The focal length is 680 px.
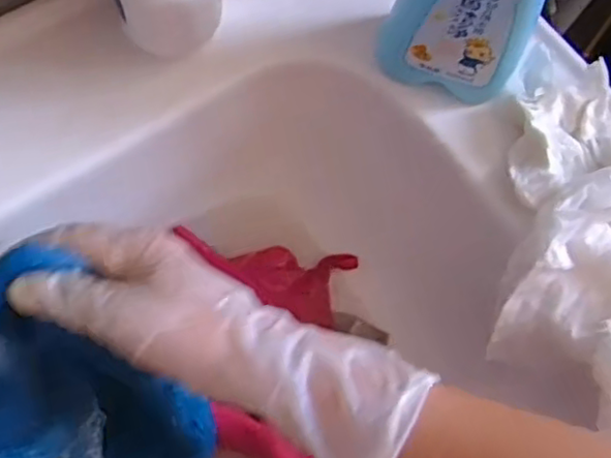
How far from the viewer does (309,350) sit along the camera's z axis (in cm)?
31.0

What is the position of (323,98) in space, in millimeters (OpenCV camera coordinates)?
(12, -90, 452)

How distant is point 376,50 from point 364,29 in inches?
0.63

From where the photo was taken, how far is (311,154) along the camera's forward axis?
0.484 m

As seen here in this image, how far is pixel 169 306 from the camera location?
1.010 feet

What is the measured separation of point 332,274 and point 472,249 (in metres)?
0.116

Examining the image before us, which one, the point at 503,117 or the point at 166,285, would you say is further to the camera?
the point at 503,117

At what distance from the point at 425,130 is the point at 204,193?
0.177 meters

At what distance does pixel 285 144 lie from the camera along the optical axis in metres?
0.483

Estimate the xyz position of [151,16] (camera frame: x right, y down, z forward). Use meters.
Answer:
(-0.084, -0.116, 0.351)

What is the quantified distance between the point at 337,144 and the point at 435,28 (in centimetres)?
12.0

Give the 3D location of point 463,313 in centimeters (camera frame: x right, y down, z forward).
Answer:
(10.2, 5.2, 45.7)

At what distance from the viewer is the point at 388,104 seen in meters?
0.436

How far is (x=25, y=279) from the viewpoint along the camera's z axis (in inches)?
12.38

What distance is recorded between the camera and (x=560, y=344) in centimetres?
39.2

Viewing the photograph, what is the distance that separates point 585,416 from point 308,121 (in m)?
0.244

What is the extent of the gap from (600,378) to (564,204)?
0.092m

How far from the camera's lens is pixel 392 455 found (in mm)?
298

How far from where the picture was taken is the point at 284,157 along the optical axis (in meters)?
0.491
